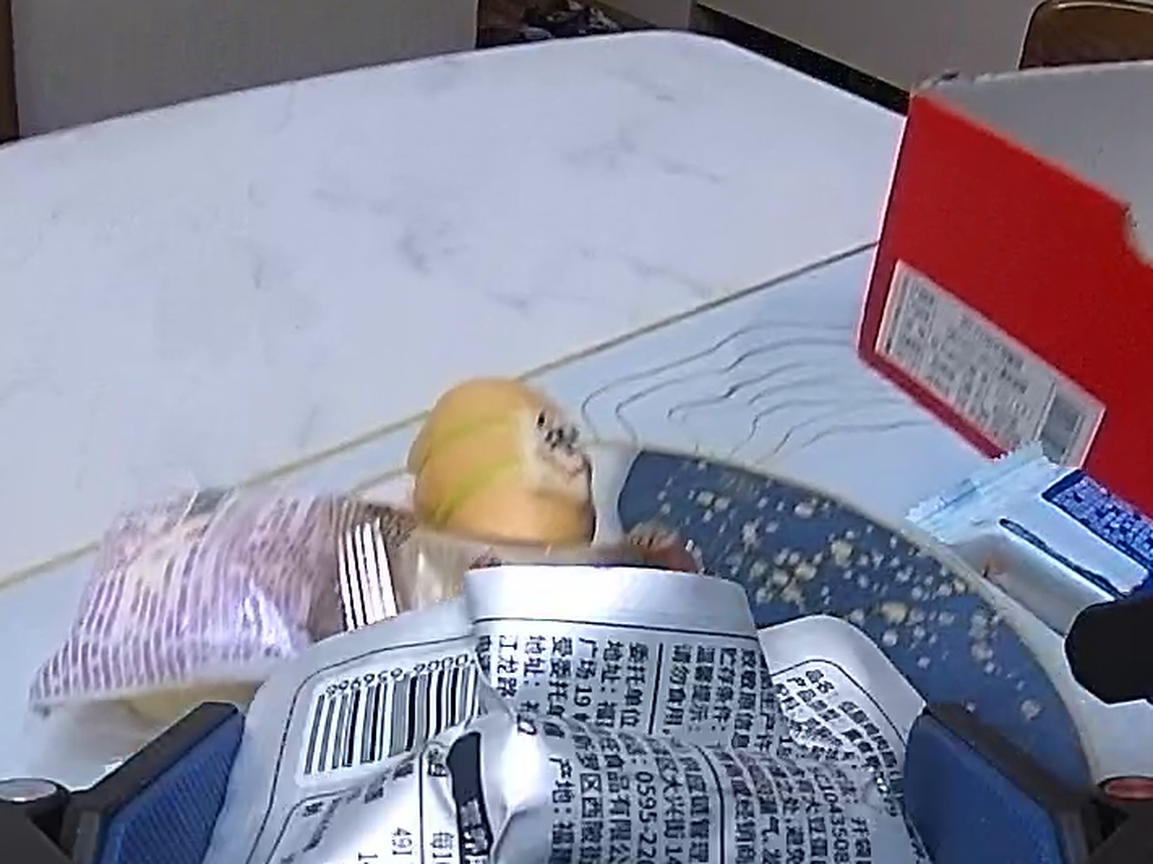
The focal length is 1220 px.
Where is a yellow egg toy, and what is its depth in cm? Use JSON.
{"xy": [497, 453], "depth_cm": 31.4}
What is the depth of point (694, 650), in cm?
14.0
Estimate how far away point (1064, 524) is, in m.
0.231
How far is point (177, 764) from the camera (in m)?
0.122
